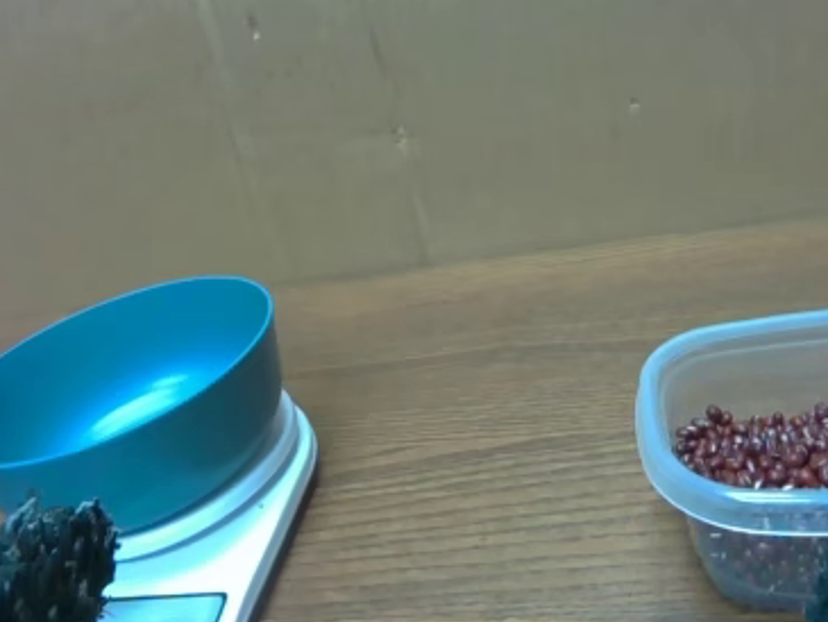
Prompt: Which half of the photo, right or left, would you crop off to get rid of the bowl @ <107, 441>?
Response: Left.

Prompt: To set a cup down right next to the scale @ <198, 561>, which side of the image should it go on, left or right?
Response: Left.

